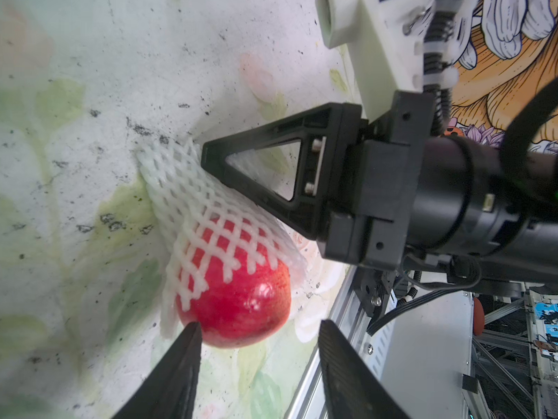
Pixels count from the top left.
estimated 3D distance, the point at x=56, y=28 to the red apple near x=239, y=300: 6.0 in
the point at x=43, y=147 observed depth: 3.9 in
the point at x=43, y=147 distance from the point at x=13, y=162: 0.5 in
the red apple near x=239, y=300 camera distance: 3.8 in
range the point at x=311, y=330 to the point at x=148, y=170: 7.4 in
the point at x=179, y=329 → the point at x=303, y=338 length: 4.8 in
